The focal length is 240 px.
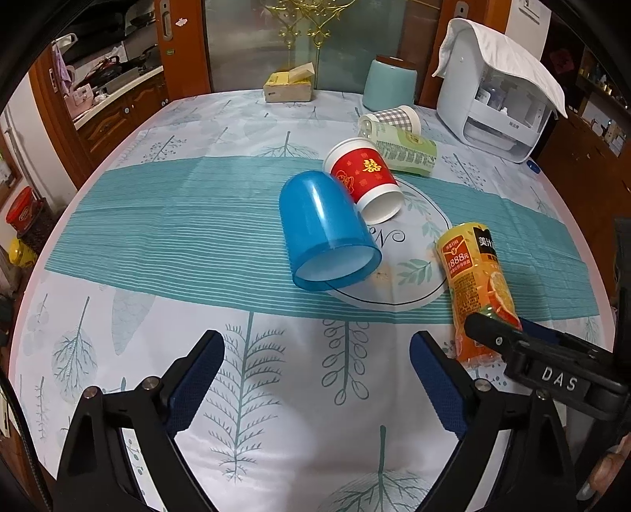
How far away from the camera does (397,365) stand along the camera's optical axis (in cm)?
18.0

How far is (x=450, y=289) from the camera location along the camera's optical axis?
0.641 ft

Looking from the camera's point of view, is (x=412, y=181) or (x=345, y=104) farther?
(x=345, y=104)

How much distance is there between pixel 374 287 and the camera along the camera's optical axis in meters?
0.217

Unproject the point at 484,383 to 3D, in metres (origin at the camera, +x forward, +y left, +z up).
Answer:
(0.064, -0.061, -0.042)

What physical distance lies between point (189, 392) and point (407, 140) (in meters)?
0.332

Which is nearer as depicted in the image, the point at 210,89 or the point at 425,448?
the point at 425,448

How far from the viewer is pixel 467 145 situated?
0.413 m

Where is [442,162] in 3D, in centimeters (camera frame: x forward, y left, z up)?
(35.2, -22.4, 18.4)

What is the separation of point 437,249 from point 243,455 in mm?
253

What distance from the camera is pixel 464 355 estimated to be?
0.511ft

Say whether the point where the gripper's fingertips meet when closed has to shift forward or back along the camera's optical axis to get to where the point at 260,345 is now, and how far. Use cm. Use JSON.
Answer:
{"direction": "forward", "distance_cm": 5.3}

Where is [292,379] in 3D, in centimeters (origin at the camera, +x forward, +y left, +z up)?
(17.1, 1.7, -8.5)

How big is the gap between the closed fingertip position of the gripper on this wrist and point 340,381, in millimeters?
70

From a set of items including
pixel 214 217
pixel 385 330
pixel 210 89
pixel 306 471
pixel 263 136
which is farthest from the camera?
pixel 210 89

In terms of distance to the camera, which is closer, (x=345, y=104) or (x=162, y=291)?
(x=162, y=291)

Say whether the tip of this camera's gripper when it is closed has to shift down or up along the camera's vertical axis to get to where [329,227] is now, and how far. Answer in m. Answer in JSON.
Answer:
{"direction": "up", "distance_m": 0.064}

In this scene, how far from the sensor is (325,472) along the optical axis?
13.2cm

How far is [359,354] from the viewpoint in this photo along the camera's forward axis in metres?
0.184

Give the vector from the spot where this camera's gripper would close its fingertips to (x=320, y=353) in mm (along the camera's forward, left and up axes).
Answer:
(53, -5, -33)

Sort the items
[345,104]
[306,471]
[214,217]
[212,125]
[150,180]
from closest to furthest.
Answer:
1. [306,471]
2. [214,217]
3. [150,180]
4. [212,125]
5. [345,104]

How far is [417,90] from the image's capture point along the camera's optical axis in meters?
0.511

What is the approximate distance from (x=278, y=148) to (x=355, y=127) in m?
0.163

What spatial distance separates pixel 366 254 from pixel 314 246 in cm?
4.8

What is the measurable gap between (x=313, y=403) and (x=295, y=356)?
4.0 cm

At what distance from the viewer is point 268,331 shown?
19.1 centimetres

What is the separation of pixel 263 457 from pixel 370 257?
0.182m
